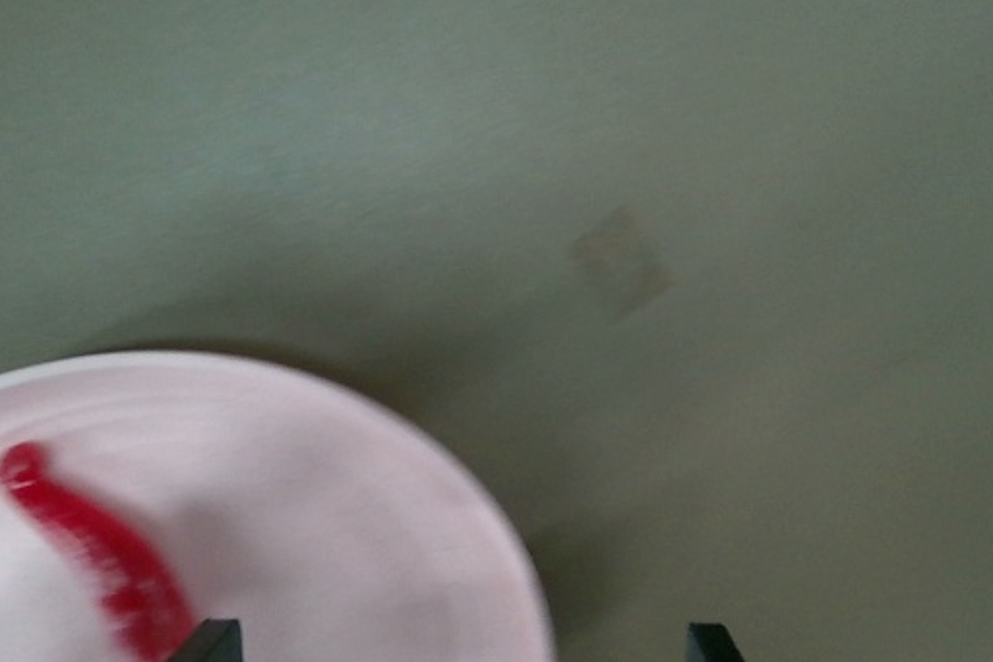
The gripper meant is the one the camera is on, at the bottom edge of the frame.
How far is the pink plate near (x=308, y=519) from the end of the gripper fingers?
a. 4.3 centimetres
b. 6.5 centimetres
b
